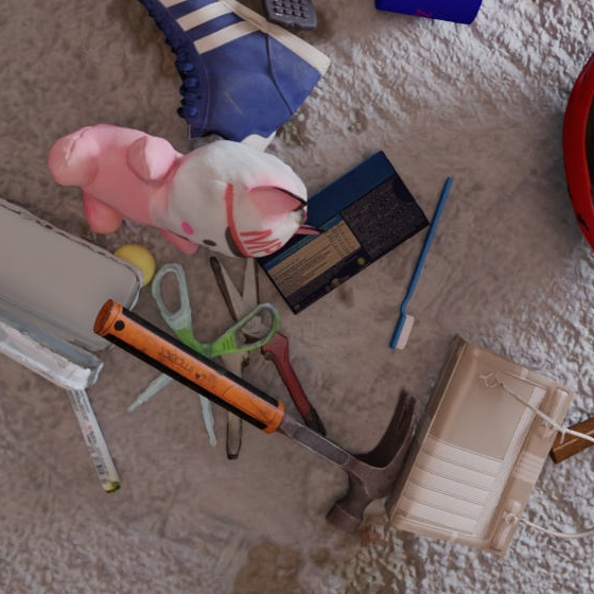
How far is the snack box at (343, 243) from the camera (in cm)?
87.9
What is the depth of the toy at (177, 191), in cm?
80.2
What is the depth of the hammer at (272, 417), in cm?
83.5
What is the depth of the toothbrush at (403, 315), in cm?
89.8
